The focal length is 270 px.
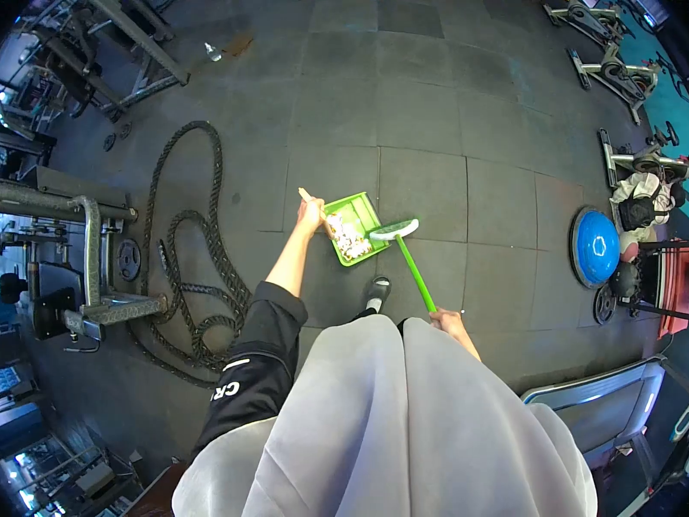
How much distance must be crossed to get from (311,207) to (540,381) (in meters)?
1.636

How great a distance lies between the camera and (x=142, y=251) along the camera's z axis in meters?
1.356

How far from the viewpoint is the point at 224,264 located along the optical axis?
52.41 inches

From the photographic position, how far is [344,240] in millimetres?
1336

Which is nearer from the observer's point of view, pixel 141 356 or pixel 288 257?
pixel 288 257

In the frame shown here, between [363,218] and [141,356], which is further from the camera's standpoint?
[141,356]

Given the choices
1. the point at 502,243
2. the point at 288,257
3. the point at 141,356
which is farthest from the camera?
the point at 141,356

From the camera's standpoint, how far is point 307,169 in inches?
54.84

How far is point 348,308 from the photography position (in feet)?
4.164

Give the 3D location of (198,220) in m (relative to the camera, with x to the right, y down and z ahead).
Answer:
(-0.830, -0.222, 1.343)

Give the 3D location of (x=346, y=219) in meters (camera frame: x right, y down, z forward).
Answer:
(0.009, -0.199, 1.337)

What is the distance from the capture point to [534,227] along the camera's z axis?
125.6 cm

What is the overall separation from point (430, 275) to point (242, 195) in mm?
1112

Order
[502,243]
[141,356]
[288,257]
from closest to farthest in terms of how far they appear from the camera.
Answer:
[288,257]
[502,243]
[141,356]

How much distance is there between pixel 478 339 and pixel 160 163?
2.182 m

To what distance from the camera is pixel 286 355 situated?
0.317 meters

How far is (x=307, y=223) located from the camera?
521mm

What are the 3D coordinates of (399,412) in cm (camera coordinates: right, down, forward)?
(4.8, 13.4, 20.0)

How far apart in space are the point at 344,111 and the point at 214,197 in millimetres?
883

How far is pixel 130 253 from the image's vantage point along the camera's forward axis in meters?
1.363

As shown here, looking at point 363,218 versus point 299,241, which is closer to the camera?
point 299,241

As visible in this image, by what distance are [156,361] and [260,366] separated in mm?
1714

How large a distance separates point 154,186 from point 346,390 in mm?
1754
